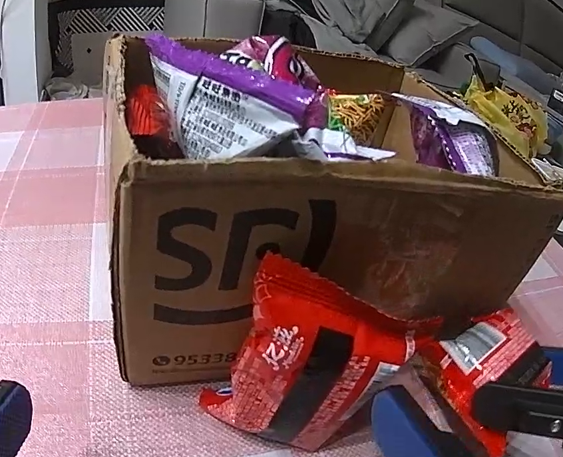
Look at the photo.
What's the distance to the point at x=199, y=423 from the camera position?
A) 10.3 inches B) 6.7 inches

B

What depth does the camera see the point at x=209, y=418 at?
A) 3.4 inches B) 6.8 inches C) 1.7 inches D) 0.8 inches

B

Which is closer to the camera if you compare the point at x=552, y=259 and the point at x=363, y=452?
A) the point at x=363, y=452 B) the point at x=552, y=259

A

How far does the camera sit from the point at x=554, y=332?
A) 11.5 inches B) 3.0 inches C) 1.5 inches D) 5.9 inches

A

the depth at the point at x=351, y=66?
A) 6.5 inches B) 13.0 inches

B

